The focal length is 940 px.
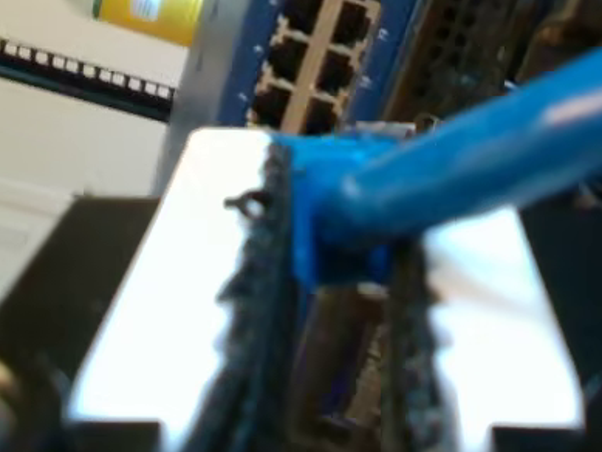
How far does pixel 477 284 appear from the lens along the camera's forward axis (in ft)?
0.256

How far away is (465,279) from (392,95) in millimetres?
187

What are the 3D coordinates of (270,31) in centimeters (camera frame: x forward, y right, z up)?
(25.7, -0.9, 5.3)

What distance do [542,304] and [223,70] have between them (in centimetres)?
21.4

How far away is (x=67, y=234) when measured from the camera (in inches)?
3.36

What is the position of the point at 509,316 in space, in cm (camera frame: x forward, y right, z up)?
(7.4, 1.6, -0.7)

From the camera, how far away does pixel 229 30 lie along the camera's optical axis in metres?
0.288

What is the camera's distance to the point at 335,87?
0.262 metres

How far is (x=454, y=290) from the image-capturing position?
0.077 m

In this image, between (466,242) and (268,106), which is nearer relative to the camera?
(466,242)

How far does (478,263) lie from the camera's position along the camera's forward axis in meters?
0.081

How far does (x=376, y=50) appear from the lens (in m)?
0.256

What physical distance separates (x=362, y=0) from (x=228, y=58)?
0.145 ft

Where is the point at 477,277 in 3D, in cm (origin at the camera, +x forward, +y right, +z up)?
(7.9, 1.5, -0.4)

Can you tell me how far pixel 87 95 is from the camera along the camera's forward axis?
0.923 metres

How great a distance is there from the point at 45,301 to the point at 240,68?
0.630 ft

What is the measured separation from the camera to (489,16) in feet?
0.820

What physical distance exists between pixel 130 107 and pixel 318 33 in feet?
2.305
